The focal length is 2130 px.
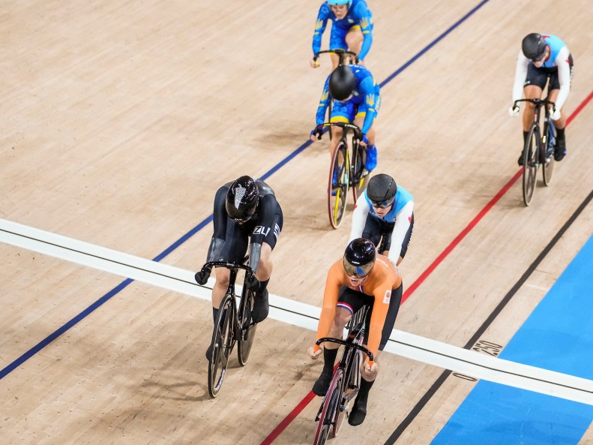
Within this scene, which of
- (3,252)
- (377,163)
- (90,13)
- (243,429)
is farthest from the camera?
(90,13)

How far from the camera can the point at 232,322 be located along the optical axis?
12.1 meters

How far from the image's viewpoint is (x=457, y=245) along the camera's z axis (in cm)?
1543

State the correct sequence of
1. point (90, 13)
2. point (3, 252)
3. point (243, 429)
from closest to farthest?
point (243, 429)
point (3, 252)
point (90, 13)

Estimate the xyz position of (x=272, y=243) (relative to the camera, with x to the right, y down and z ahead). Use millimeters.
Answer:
(-132, 115, 11700)

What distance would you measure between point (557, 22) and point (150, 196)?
25.5 ft

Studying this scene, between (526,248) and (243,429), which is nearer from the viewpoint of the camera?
(243,429)

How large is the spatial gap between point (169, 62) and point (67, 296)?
21.6 feet

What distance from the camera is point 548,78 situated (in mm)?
16063

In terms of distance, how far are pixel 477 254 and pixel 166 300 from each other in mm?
2586

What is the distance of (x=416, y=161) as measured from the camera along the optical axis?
17.5 m

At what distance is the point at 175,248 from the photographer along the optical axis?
1487cm

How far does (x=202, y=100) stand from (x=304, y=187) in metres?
2.53

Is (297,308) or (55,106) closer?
(297,308)

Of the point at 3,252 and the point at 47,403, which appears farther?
the point at 3,252

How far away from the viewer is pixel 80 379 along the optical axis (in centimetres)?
1237

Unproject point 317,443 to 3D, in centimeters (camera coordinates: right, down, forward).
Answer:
(11, 114, 1099)

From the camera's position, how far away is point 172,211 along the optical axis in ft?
51.6

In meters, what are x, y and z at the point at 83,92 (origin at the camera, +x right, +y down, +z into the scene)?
(-1.87, -1.14, 18.74)

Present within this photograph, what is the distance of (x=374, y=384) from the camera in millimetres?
12663

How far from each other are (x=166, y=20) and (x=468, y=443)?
1053 centimetres

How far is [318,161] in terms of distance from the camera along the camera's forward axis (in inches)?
683

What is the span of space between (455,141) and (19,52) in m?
4.39
